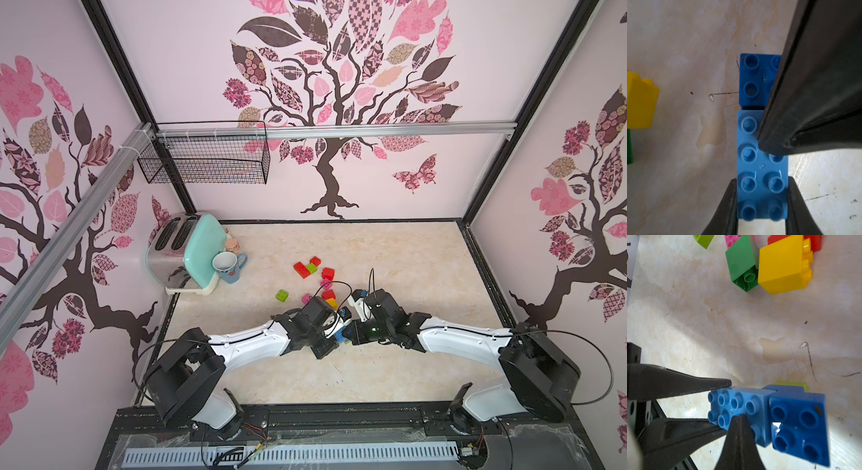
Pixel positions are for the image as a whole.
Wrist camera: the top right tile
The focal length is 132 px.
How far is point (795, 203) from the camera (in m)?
0.065
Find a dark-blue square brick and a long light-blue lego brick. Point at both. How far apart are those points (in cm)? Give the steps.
Dark-blue square brick: at (752, 79), depth ≈ 7.9 cm
Long light-blue lego brick: at (763, 163), depth ≈ 7.8 cm
Difference across the image ≈ 4.7 cm
Depth difference = 7.9 - 7.8 = 0.1 cm
Distance = sqrt(difference across the image^2 + depth difference^2) = sqrt(4.7^2 + 0.1^2) = 4.7 cm
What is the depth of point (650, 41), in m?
0.137
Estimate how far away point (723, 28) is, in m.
0.144
